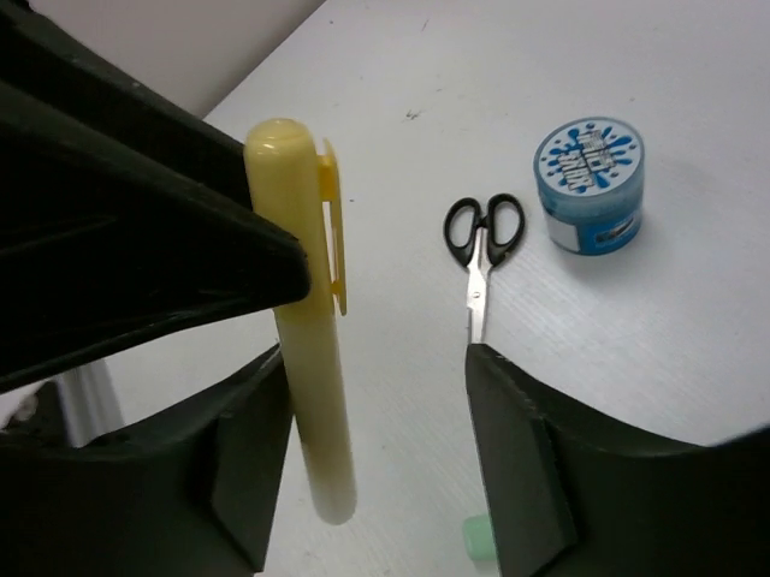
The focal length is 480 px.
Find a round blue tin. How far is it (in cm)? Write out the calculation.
Location: (590, 161)
Edges: (589, 118), (589, 254)
Apparent size = 254 - 118 = 136 px
Actual size ≈ 8.9 cm
Depth = focal length * actual size / apparent size = 480 * 8.9 / 136 = 31.4 cm
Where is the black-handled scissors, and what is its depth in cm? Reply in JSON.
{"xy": [483, 253], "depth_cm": 36.7}
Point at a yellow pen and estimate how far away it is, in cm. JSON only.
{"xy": [292, 180], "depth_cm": 9.0}
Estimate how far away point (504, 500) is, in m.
0.101
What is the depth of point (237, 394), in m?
0.099
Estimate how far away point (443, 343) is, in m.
0.351
